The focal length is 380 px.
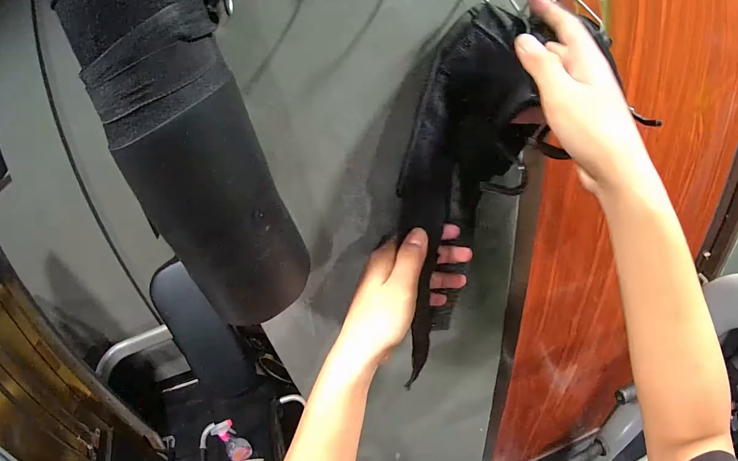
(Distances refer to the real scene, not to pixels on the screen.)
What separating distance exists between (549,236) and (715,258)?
0.620 metres

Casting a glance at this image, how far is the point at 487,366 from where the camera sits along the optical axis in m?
0.555

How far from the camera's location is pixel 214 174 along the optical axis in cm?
22.4

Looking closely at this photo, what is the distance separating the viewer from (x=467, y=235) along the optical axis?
379mm

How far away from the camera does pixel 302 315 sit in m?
0.402

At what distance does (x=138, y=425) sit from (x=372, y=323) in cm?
195.9

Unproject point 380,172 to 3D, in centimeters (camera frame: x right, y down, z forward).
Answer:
(1.0, -5.2, 33.9)

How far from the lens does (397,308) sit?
28.7cm

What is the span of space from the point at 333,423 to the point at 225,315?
12.6 centimetres

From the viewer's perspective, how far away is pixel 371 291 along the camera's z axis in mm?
300

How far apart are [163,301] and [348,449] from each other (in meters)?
1.172

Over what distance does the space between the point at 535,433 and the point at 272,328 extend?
101.0 cm

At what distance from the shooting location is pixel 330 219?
34.9 cm

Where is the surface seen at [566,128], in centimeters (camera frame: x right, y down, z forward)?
(11.4, -6.6, 19.8)

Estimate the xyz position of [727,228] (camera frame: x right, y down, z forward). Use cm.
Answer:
(87.6, -5.8, 61.9)

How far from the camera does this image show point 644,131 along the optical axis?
43.6 centimetres

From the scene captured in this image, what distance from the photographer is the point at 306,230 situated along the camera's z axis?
0.346 meters
